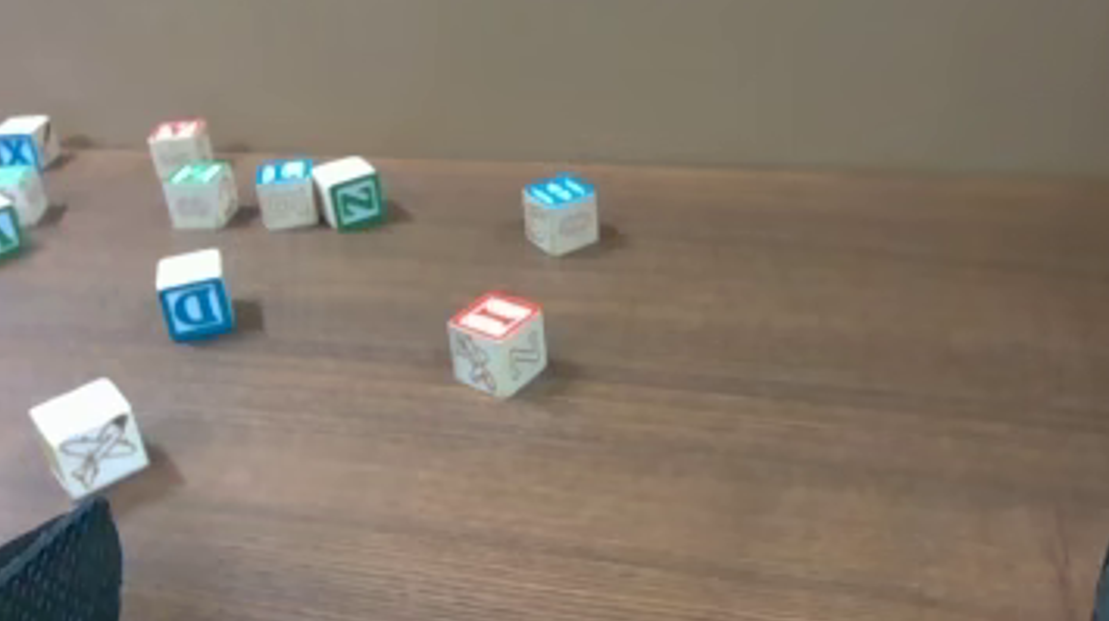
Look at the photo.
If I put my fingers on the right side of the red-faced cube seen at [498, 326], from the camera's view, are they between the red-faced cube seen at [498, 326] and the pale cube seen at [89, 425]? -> no
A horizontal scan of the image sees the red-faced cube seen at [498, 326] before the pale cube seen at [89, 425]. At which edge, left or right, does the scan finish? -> left
